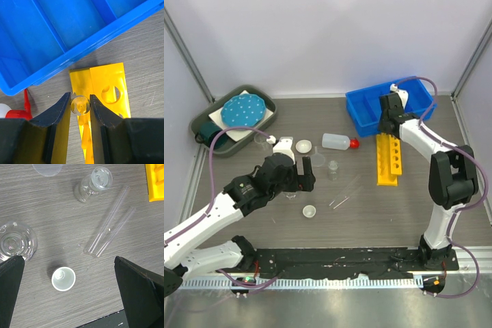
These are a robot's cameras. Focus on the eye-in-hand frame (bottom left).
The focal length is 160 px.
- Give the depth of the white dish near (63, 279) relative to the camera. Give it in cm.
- It's roughly 30.5 centimetres from the lens.
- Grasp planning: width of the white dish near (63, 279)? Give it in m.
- 0.045 metres, roughly.
